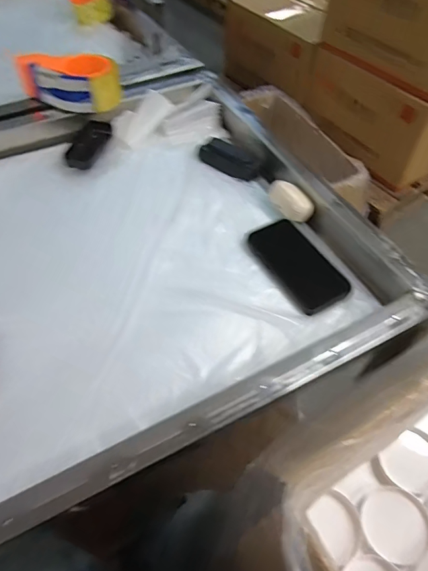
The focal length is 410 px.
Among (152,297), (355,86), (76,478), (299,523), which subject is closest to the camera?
(299,523)

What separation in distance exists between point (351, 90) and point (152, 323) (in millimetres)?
1311

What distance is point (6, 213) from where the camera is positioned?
600 millimetres

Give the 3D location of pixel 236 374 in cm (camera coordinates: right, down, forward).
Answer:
(2.4, 9.7, 45.0)

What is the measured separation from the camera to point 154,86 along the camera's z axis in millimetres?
764

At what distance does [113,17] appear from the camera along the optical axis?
1044mm

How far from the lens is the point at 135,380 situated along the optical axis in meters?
0.45

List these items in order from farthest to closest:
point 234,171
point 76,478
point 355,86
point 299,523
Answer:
point 355,86
point 234,171
point 76,478
point 299,523

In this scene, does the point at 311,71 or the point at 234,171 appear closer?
the point at 234,171

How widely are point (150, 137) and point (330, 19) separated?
103.7 cm

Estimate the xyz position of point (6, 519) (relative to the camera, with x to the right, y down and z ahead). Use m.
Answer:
(-0.168, 0.190, 0.333)

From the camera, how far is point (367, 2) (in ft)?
4.14

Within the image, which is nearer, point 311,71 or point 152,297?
point 152,297

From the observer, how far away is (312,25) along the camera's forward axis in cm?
158.1

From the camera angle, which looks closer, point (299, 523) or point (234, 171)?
point (299, 523)

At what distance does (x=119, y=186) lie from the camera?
0.65 m

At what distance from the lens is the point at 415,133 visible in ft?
4.41

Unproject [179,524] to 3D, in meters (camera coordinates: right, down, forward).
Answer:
(-0.045, 0.316, 0.544)

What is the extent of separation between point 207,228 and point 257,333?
18.1 cm

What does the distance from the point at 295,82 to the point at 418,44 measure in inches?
22.38

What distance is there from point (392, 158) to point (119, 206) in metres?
1.19

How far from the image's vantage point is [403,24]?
122.3cm

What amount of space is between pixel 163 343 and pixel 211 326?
0.06 m
